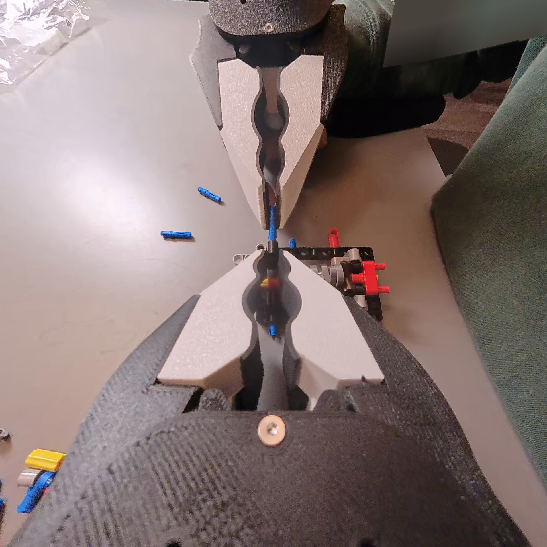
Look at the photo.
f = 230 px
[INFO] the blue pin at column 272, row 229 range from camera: 143 mm
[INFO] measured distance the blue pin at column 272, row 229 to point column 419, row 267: 137 mm
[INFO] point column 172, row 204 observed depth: 208 mm
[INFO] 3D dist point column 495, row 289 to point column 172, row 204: 260 mm
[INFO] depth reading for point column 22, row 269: 172 mm
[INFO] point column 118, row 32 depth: 345 mm
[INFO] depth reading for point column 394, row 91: 249 mm
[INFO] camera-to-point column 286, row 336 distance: 78 mm
